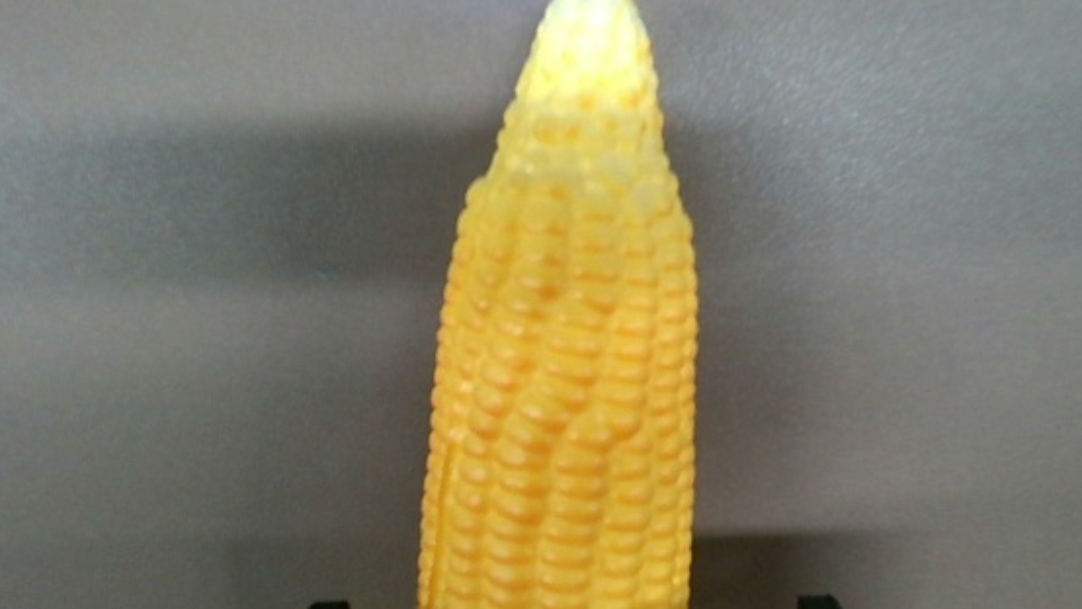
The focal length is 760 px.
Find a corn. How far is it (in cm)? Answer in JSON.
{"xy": [555, 553], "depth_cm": 11.7}
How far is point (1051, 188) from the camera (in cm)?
14.4
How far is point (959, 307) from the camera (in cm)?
14.8
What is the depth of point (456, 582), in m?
0.12
